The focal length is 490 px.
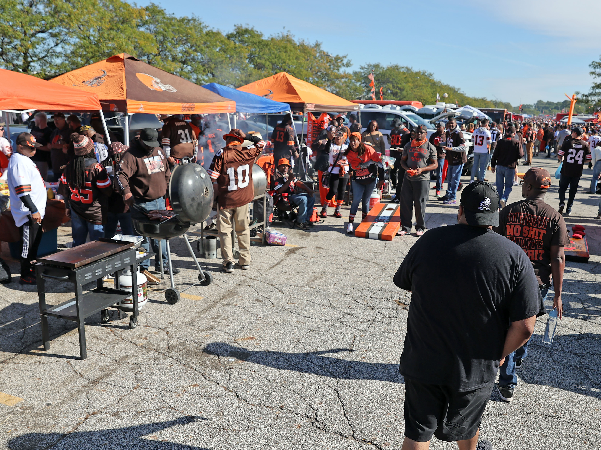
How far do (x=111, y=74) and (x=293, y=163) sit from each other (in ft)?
19.2

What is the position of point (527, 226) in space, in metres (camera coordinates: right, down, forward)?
(1.80, 0.01, 3.75)

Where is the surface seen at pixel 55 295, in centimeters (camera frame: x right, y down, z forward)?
(-302, 88, 625)

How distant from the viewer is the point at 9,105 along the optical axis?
20.1ft

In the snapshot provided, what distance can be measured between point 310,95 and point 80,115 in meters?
6.25

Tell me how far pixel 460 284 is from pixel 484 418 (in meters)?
1.90

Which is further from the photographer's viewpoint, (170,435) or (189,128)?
(189,128)

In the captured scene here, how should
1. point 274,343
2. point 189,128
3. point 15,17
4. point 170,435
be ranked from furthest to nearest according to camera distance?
point 15,17 > point 189,128 > point 274,343 > point 170,435

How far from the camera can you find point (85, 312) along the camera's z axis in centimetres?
470

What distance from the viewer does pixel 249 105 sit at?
1121 centimetres

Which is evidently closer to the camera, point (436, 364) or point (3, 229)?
point (436, 364)

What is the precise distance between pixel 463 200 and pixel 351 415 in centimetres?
211

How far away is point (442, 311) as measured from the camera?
7.92ft

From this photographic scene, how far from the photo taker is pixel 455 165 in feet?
39.2

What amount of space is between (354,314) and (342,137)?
526 centimetres

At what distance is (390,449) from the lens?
3344mm

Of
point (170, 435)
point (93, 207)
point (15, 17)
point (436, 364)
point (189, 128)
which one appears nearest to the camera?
point (436, 364)

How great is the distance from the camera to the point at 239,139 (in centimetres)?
694

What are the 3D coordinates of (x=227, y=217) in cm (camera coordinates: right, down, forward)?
(-103, -10, 701)

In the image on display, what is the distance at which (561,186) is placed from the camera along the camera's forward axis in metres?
10.8

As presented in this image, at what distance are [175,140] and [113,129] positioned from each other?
21.4 ft

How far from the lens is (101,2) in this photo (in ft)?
85.2

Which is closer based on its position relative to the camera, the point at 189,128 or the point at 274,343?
the point at 274,343
